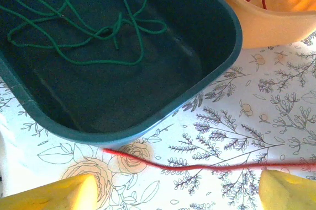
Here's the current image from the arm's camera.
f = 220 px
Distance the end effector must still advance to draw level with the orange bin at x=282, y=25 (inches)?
Around 5.8 inches
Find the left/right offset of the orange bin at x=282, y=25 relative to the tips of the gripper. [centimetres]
Right: 10.2 centimetres
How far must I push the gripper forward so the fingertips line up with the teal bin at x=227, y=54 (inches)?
Around 3.8 inches
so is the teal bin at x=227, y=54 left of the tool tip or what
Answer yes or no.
No
